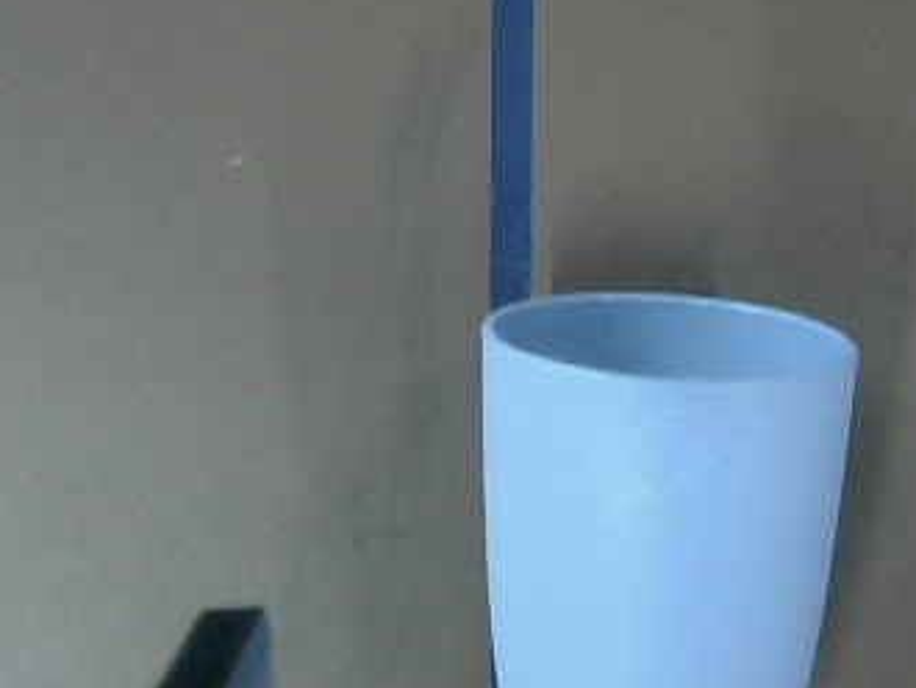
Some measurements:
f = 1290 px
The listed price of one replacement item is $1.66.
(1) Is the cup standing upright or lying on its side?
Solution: Standing upright
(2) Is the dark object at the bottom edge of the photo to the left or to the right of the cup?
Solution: Left
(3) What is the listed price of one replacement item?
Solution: The listed price of one replacement item is $1.66.
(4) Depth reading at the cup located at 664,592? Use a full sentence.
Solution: The distance from the camera to the cup located at 664,592 comes out to 24.3 cm.
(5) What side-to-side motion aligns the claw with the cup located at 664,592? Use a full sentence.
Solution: Seen from the wrist camera, the cup located at 664,592 is offset from the fingertips by 0.8 cm right.
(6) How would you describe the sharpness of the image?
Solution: The image is somewhat soft and lacks fine detail.
